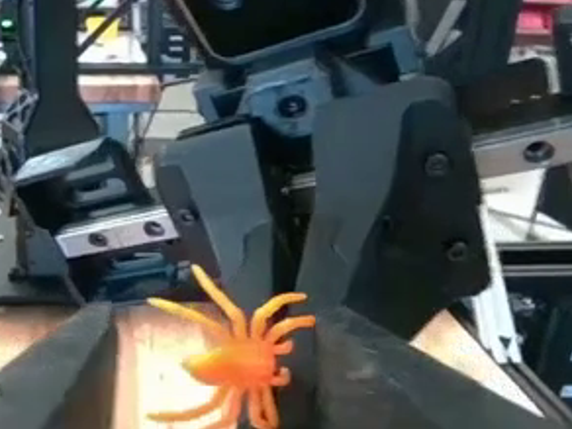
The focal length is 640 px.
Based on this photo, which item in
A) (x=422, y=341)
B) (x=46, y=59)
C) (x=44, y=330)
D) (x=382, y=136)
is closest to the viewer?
(x=382, y=136)

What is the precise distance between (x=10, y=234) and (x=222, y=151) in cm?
51.8

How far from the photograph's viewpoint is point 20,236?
0.549 meters

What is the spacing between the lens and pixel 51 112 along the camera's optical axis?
470mm

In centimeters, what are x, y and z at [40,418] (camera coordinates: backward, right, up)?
(-6.1, -2.5, -2.1)

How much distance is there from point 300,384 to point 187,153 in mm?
69

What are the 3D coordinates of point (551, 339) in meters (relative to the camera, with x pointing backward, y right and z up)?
(-0.659, 0.248, -0.120)

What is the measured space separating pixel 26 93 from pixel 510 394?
43.0 cm

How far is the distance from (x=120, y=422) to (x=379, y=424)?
375 millimetres

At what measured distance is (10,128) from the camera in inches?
18.75

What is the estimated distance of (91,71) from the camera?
5.143ft

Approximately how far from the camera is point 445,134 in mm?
144

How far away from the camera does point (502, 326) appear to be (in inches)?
21.95

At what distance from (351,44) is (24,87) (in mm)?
379

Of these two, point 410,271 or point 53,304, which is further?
point 53,304

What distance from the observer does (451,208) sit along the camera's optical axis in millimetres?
151

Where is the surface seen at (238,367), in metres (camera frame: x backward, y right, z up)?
(-0.117, -0.009, -0.028)

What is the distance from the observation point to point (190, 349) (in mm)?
508

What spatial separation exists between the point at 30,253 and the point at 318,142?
0.456m

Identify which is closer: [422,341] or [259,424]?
[259,424]

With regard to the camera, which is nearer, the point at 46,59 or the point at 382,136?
the point at 382,136

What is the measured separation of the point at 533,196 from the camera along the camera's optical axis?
3.146m

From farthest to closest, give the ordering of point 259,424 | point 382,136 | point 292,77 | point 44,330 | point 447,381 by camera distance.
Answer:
point 44,330
point 292,77
point 382,136
point 259,424
point 447,381
